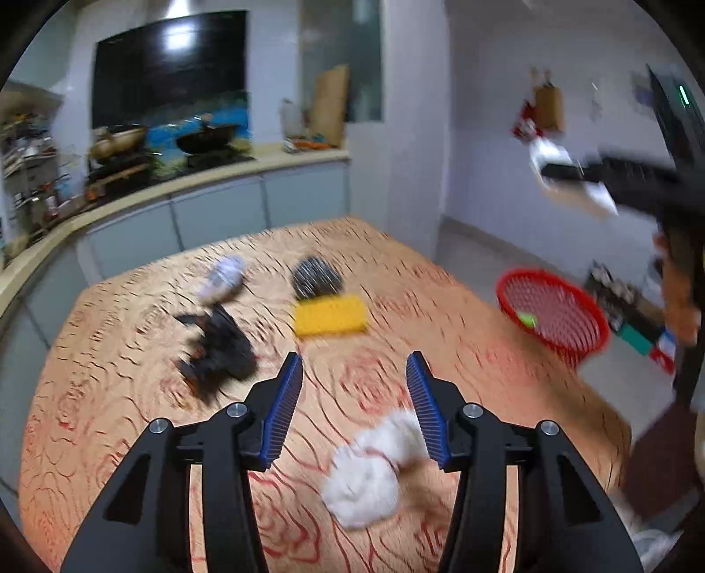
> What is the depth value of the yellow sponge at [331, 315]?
Roughly 28.9 cm.
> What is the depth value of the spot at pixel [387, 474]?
Roughly 13.6 cm.
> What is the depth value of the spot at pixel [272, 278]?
Roughly 37.9 cm.
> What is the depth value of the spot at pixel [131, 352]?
Roughly 24.4 cm.
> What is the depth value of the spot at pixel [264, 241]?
Roughly 49.1 cm.
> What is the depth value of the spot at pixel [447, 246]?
Roughly 208.3 cm.
